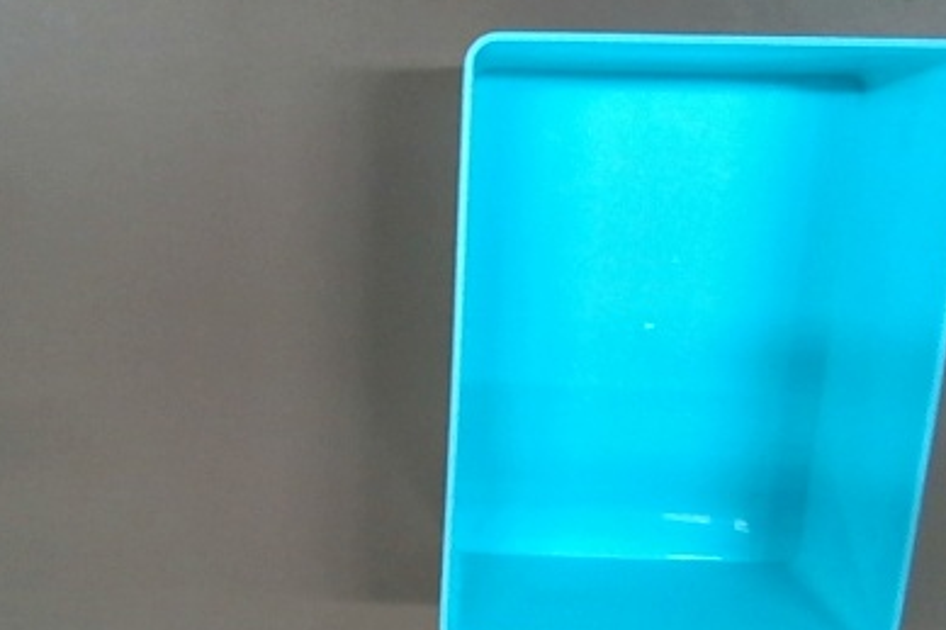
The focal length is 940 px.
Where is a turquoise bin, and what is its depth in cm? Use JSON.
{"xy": [716, 227], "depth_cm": 54.5}
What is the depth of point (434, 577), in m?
0.61
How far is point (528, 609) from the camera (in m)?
0.54
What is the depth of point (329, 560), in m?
0.61
